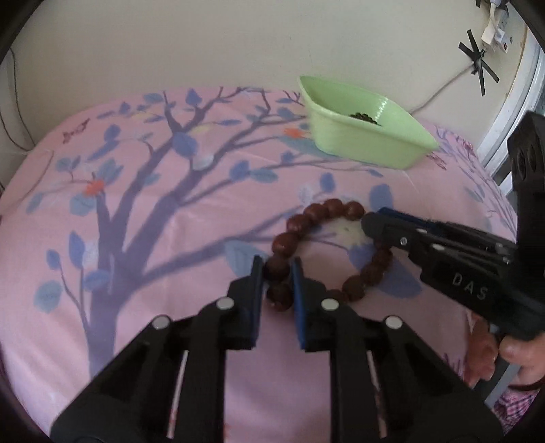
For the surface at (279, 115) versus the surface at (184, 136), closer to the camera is the surface at (184, 136).
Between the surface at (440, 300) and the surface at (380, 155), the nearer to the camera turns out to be the surface at (440, 300).
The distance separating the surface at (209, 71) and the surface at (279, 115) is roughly 14 centimetres.
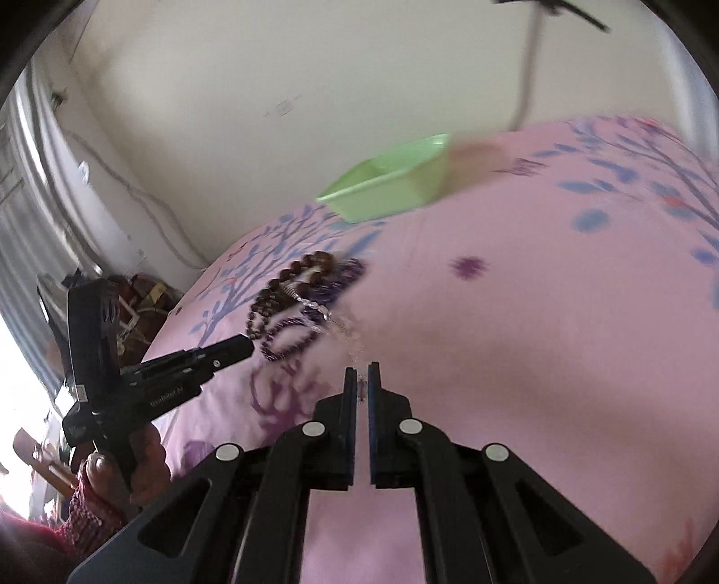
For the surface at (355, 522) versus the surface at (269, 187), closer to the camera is the surface at (355, 522).
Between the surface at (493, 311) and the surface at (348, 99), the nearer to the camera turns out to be the surface at (493, 311).
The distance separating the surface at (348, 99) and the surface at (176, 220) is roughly 64 centimetres.
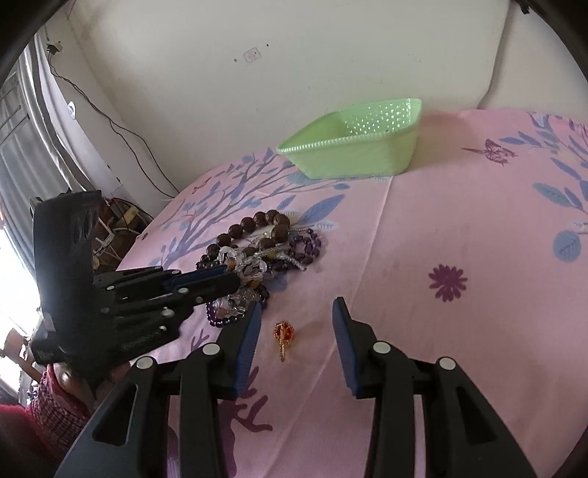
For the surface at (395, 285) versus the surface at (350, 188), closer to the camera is the surface at (395, 285).
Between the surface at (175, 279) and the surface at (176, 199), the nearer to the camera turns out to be the surface at (175, 279).
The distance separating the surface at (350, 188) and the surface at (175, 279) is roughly 19 centimetres.
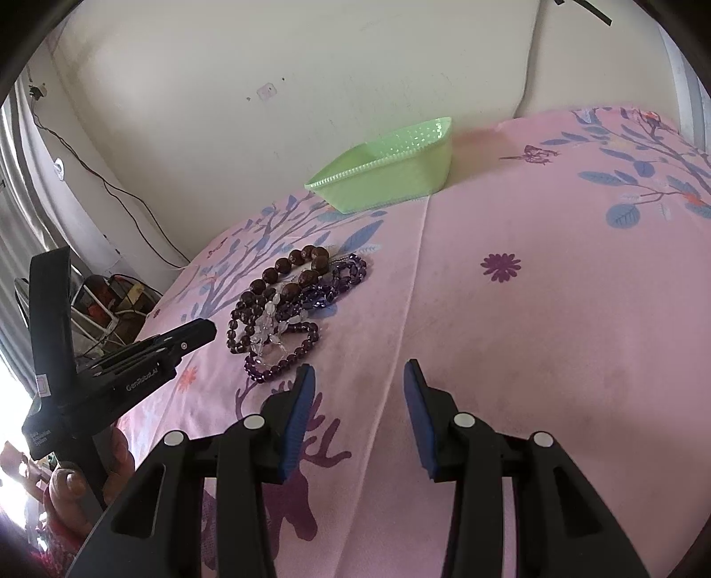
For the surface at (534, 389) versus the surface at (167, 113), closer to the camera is the surface at (534, 389).
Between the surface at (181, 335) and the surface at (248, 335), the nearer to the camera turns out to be the surface at (181, 335).
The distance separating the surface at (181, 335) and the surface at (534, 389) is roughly 22 centimetres.
